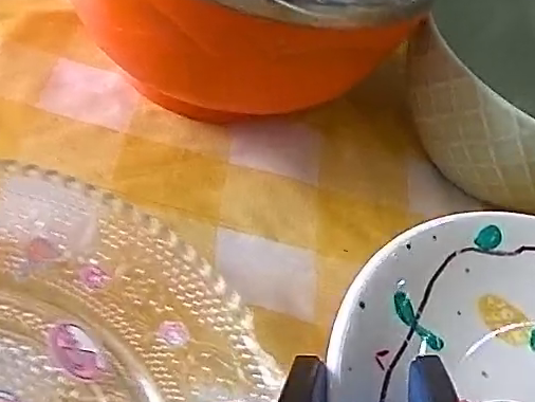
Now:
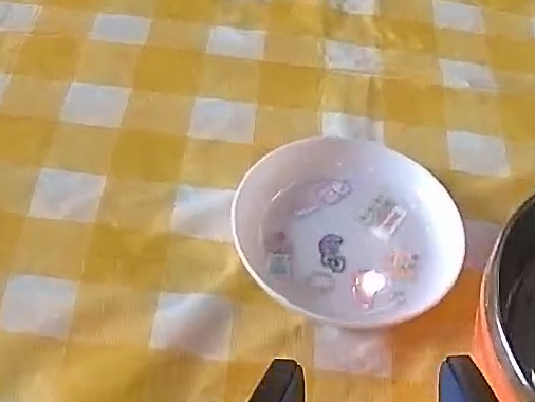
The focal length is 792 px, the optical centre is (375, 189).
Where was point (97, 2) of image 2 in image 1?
out of view
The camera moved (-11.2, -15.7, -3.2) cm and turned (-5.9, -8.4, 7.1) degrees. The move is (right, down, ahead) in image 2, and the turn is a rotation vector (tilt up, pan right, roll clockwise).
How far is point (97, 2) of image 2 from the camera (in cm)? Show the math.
In image 1: out of view, so can't triangulate
Depth ≈ 40.3 cm
